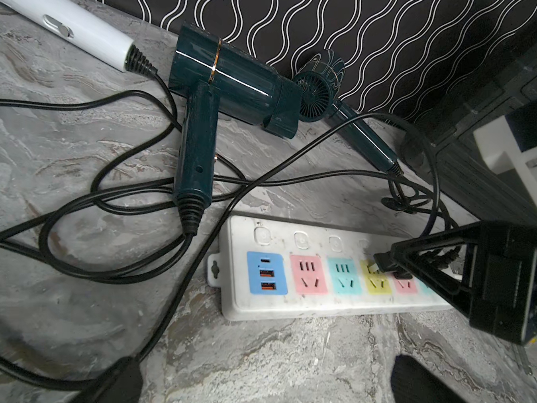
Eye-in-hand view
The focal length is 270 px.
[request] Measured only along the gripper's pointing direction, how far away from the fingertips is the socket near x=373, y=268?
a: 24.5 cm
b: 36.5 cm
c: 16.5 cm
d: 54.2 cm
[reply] c: 16.5 cm
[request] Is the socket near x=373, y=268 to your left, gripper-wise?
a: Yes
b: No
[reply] b: No
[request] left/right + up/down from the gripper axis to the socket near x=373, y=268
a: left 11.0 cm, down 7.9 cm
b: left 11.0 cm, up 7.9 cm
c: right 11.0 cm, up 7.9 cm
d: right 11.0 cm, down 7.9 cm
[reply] d: right 11.0 cm, down 7.9 cm
